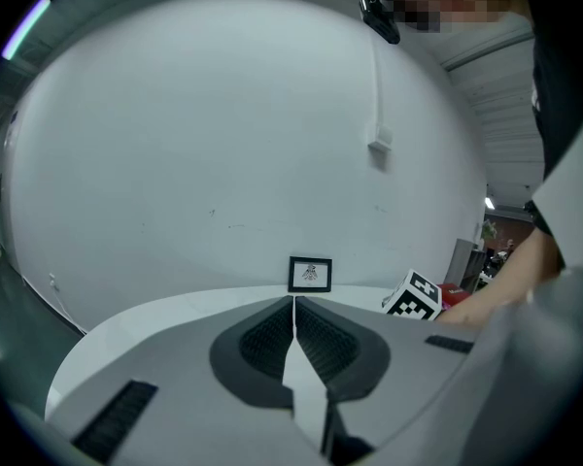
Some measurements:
(1) Check whether the distance from the camera to the surface at [189, 207] exceeds 10 in.
Solution: Yes.
(2) distance camera the surface at [165, 292]
(Unit: inches) Digits only.
Solution: 16.0
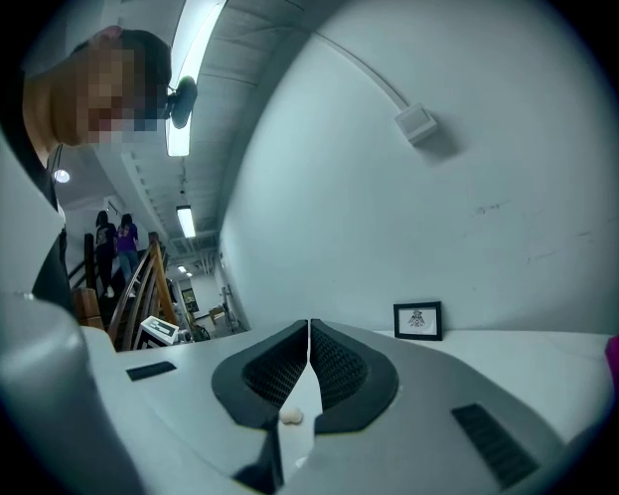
(3) Check whether the distance from the camera to the surface at [323, 281] exceeds 22 in.
Solution: Yes.
(4) distance camera the surface at [274, 141]
(Unit: inches) Digits only.
Solution: 31.2
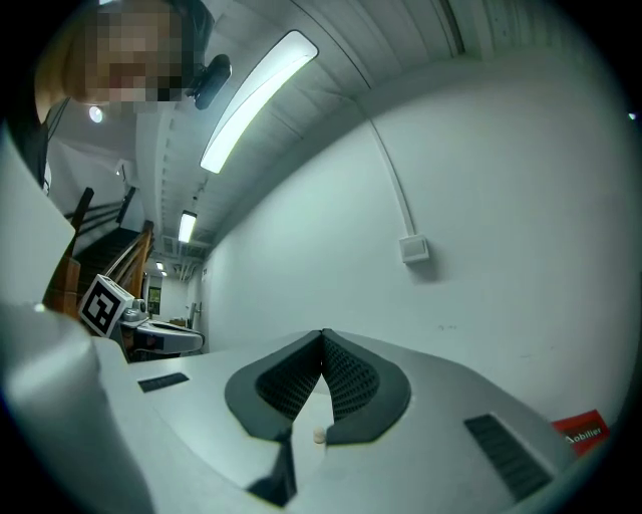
(5) Check whether the distance from the camera to the surface at [273, 167] exceeds 110 in.
Solution: No.
(6) distance camera the surface at [204, 219]
(Unit: inches) Digits only.
Solution: 91.0
